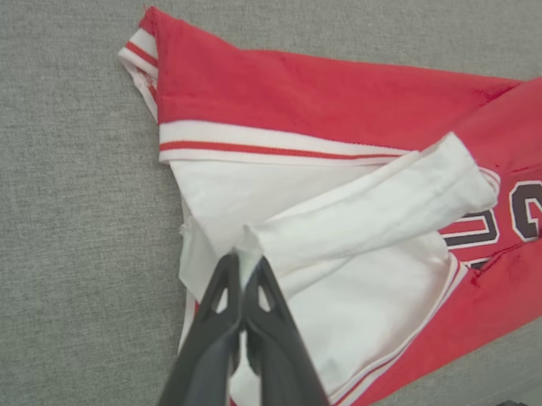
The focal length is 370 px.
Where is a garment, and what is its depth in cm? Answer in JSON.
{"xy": [422, 151], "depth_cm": 21.2}
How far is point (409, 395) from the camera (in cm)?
19.8
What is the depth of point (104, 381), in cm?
14.9
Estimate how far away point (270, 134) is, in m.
0.186
